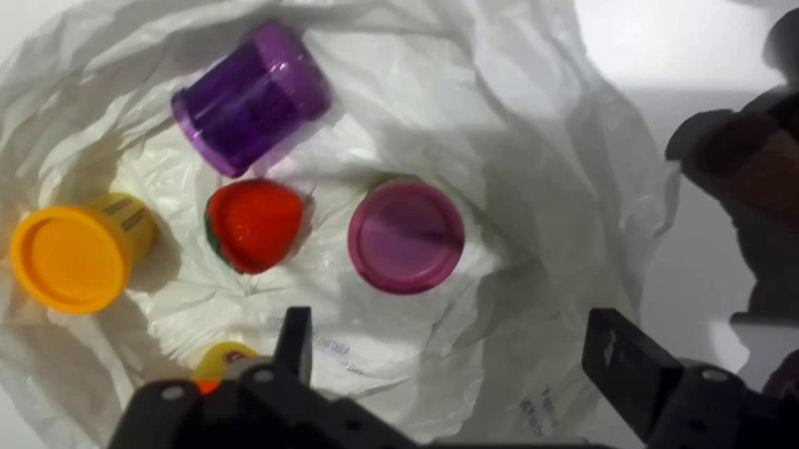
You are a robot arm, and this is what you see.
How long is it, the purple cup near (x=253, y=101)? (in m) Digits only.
0.063
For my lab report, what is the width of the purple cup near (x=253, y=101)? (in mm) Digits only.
42
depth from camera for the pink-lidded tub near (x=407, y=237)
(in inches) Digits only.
8.9
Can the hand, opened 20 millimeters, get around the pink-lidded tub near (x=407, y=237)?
no
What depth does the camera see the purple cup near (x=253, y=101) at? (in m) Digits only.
0.217
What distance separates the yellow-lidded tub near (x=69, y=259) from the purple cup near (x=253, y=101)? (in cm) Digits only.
11.1
